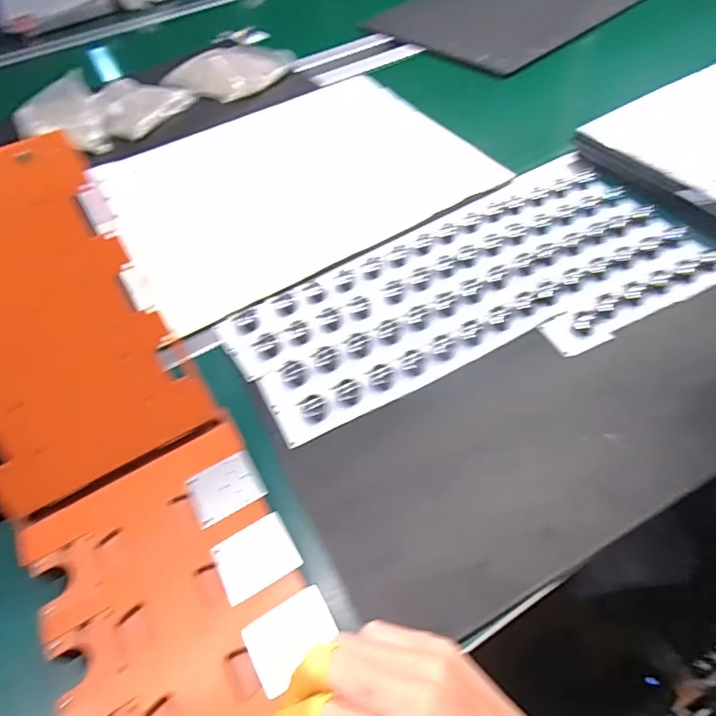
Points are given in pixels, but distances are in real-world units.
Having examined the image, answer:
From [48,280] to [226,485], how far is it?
198mm

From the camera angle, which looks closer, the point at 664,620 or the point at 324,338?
the point at 324,338

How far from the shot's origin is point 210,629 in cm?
32.6

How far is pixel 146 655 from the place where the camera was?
1.040ft

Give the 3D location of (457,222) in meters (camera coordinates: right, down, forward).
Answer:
(0.115, -0.156, 0.578)

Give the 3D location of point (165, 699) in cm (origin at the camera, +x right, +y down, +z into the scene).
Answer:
(-11.7, 20.6, 30.3)

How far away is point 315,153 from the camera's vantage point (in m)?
0.724

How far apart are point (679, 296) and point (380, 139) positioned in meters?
0.448

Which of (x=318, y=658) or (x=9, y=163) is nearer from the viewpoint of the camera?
(x=318, y=658)

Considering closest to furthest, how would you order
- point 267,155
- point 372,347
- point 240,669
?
point 240,669
point 372,347
point 267,155

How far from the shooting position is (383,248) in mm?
572

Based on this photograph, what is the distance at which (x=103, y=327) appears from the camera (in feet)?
1.273

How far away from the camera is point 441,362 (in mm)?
471

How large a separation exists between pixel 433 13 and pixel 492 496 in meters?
1.148

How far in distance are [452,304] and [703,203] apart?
0.304 meters

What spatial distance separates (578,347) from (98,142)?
2.394 feet

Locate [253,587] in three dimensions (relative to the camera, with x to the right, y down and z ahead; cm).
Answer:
(-7.0, 15.4, 33.6)

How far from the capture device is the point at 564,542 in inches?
14.48

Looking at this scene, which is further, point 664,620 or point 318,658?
point 664,620

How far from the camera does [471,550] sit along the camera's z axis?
37.7 centimetres

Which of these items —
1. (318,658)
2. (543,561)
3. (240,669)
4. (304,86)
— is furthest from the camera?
(304,86)

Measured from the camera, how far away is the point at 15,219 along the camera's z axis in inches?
13.57

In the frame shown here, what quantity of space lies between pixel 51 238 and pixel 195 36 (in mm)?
1206
